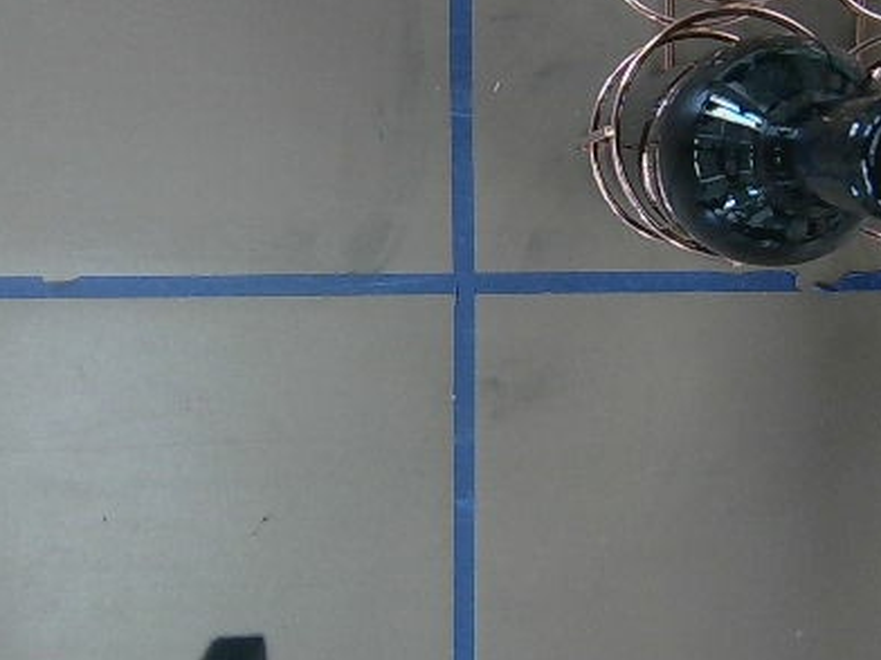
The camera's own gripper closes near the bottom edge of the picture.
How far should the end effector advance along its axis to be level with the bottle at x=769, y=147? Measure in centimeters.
roughly 13.9 centimeters

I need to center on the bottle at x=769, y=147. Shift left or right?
right

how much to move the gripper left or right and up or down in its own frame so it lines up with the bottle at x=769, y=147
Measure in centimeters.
right by 6.3 centimeters / up by 8.1 centimeters

